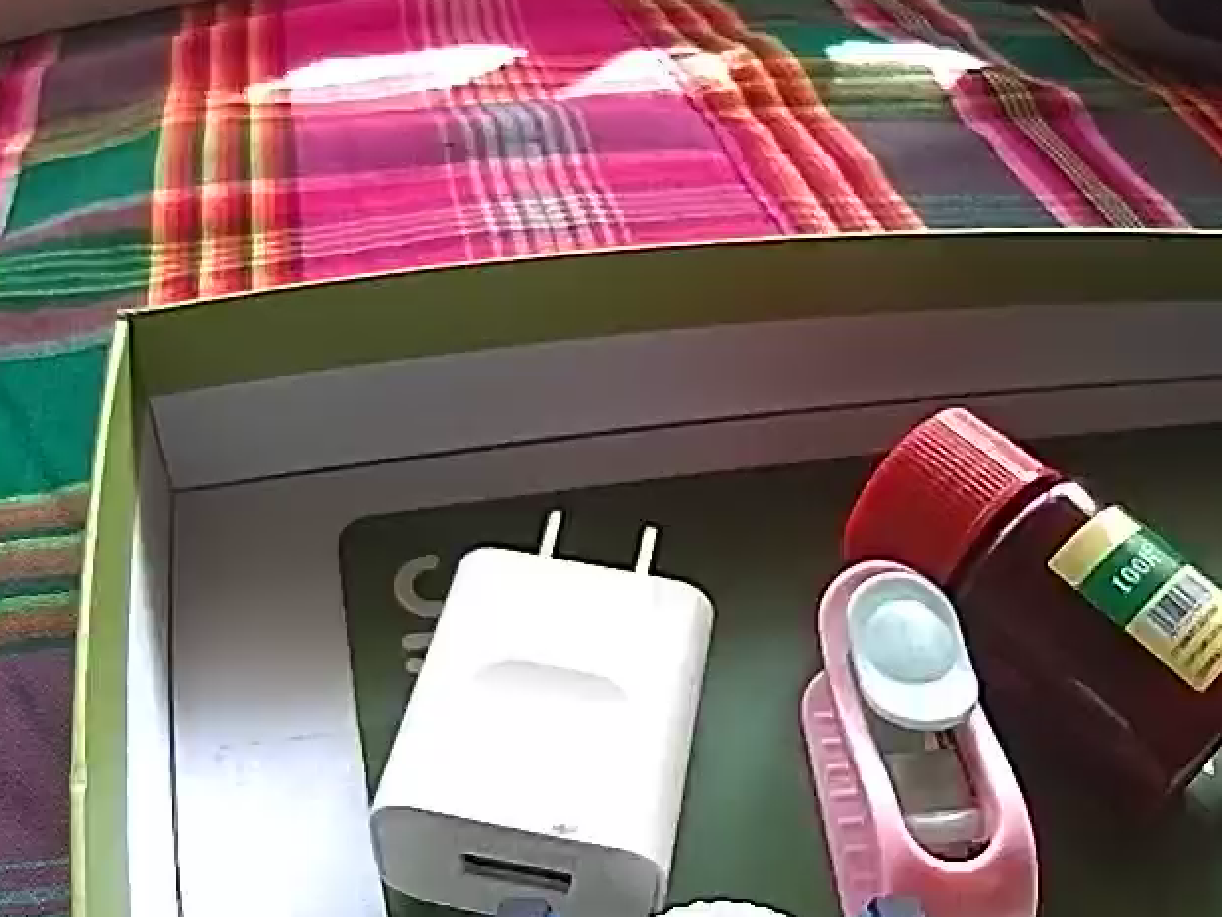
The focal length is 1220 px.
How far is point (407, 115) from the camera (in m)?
0.257
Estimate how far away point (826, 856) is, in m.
0.149
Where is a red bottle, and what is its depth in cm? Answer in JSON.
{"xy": [1116, 656], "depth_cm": 14.0}
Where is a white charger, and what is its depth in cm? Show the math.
Pixel: (543, 745)
Opposite edges: (413, 694), (690, 744)
Apparent size = √((690 − 413)² + (744 − 694)²) = 281 px
Real size ≈ 3.1 cm
Depth = focal length × real size / apparent size = 1220 × 3.1 / 281 = 13.5 cm
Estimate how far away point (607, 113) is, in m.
0.269
